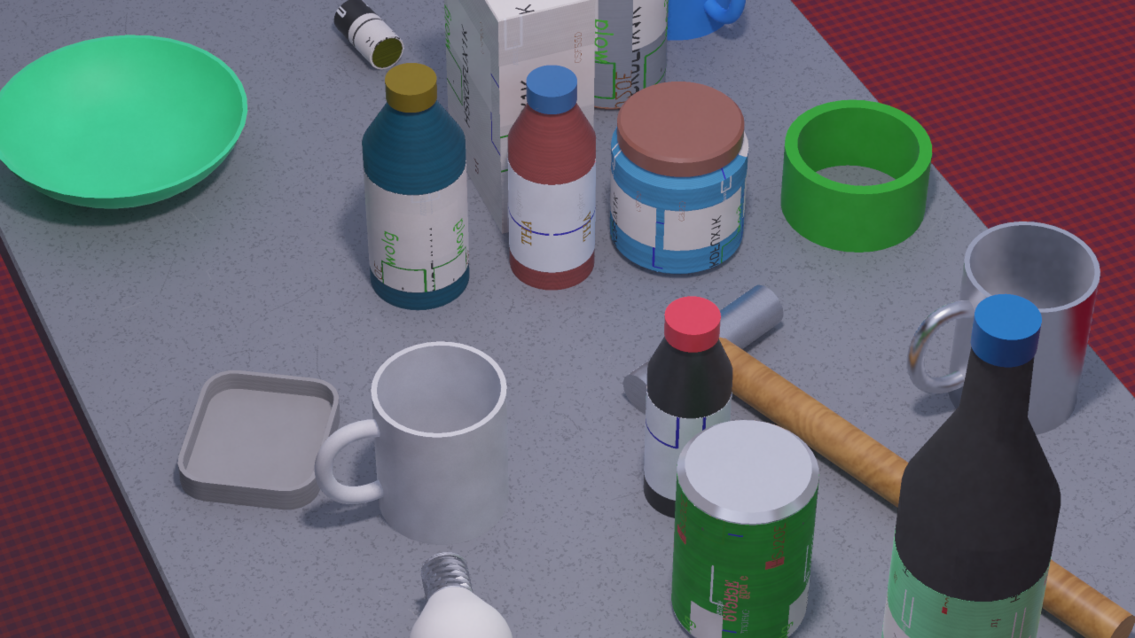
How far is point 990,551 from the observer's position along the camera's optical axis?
1280mm

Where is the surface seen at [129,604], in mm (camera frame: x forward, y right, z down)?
(2412, -386, 252)

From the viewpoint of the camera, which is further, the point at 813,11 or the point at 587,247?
the point at 813,11

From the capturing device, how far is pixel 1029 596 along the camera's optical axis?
1315 millimetres

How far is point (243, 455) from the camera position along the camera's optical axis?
1.57 m

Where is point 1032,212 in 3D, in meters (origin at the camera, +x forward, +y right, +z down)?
(2.795, 0.474, -0.109)

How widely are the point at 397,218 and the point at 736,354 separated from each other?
215 millimetres

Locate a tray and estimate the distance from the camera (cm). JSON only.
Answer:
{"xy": [257, 439], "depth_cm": 158.4}

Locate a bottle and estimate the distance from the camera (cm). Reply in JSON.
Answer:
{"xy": [978, 499], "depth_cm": 127.1}

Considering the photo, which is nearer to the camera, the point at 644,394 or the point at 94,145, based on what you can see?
the point at 644,394

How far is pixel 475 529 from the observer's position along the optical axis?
1.53 meters

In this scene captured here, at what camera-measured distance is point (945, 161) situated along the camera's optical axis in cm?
285.2

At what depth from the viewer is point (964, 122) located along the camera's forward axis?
2.90 meters

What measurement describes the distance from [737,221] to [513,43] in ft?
0.59

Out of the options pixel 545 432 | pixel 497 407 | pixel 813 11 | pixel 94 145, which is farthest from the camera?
pixel 813 11

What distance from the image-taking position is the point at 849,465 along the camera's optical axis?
1.55 m

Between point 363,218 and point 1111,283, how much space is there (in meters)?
1.19

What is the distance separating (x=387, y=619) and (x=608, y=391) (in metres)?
0.21

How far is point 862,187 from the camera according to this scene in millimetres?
1679
